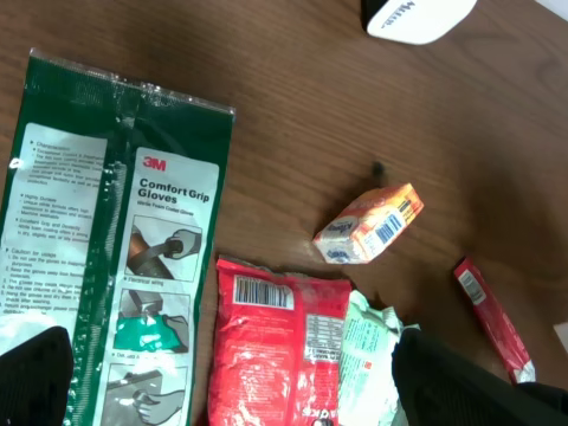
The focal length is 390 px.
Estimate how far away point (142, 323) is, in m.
0.245
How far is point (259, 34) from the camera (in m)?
0.316
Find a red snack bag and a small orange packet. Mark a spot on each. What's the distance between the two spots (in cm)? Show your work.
Red snack bag: at (272, 388), depth ≈ 25.6 cm
Small orange packet: at (375, 218), depth ≈ 28.0 cm
Offset across the image ≈ 13.8 cm
Depth offset = 28.0 - 25.6 = 2.4 cm
Total distance = sqrt(offset across the image^2 + depth offset^2) = sqrt(13.8^2 + 2.4^2) = 14.0 cm
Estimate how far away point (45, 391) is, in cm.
8.4
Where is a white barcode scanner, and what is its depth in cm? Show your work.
Pixel: (407, 21)
Edge pixels: (365, 22), (459, 22)
Size in the image = 459 - 365 = 94 px
True size ≈ 8.3 cm
Distance = focal length * true size / size in the image = 390 * 8.3 / 94 = 34.4 cm
